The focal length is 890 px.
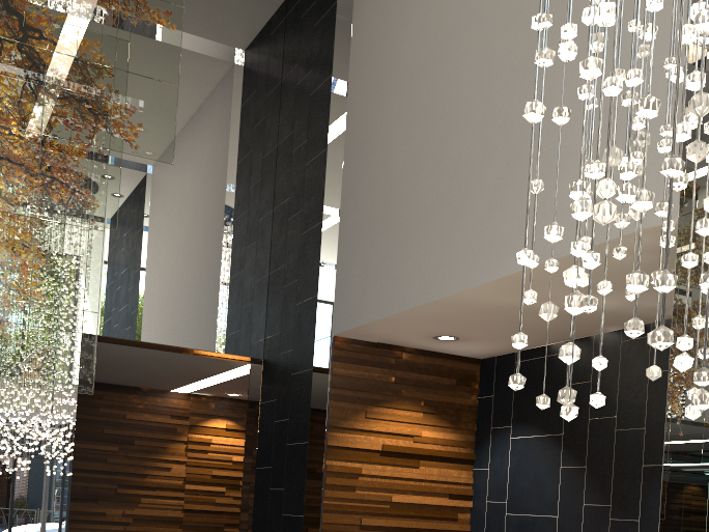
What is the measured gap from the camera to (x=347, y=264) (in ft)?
21.4

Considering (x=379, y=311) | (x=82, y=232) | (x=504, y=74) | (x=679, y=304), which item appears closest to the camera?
(x=679, y=304)

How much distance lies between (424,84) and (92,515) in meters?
6.16

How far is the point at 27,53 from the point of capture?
647cm

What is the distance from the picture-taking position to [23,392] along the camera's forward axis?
6.78 meters

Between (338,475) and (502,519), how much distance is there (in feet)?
4.16

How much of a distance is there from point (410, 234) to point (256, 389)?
104 inches

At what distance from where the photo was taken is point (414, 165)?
5916mm

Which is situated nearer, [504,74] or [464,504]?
[504,74]

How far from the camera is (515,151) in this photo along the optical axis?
4939 millimetres

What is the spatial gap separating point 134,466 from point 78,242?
4312 millimetres

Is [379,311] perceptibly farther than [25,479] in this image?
No

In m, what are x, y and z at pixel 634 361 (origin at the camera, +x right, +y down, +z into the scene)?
(1.74, 0.58, 5.61)

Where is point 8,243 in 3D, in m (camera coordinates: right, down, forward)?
(-2.28, -0.14, 6.11)

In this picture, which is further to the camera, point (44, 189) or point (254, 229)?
point (254, 229)

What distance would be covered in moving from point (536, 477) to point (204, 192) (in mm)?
3651

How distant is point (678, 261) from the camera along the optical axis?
12.2 ft

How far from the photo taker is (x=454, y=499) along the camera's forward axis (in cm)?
675

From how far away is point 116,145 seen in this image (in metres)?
6.60

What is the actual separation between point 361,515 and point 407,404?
918 millimetres

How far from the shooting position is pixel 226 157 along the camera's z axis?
26.2ft

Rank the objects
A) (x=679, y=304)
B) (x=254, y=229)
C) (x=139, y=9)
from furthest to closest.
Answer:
(x=254, y=229) > (x=139, y=9) > (x=679, y=304)

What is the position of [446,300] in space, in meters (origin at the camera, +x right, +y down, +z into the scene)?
(0.53, 0.20, 5.35)
